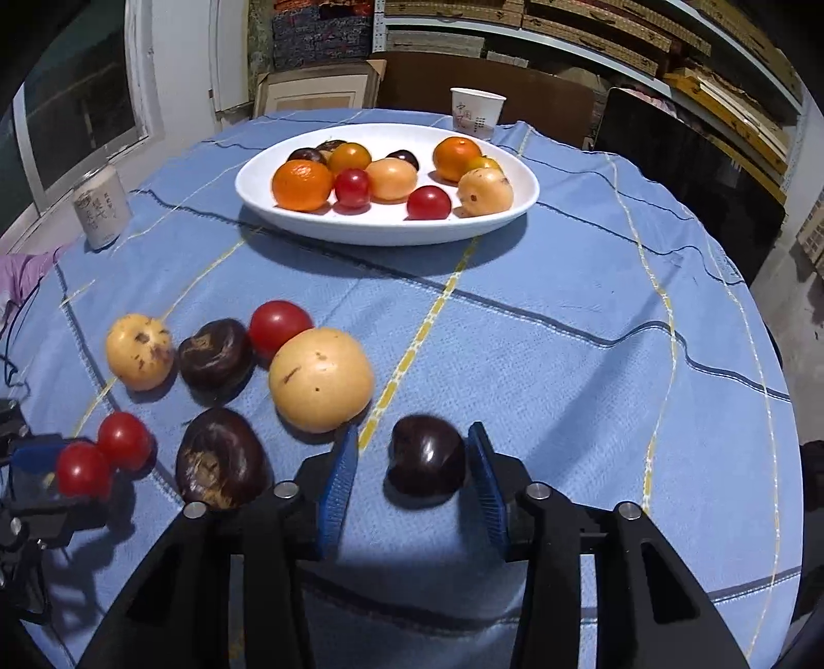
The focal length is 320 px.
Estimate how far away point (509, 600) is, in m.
0.09
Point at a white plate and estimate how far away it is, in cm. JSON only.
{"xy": [387, 229], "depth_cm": 16.0}
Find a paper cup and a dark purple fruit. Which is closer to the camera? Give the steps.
Paper cup: pixel (474, 113), depth ≈ 31.7 cm
Dark purple fruit: pixel (427, 455), depth ≈ 9.9 cm
Comparison: 9.9 < 31.7
Closer to the camera: dark purple fruit
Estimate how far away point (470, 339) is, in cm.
16.3
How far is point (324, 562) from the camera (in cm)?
9.6
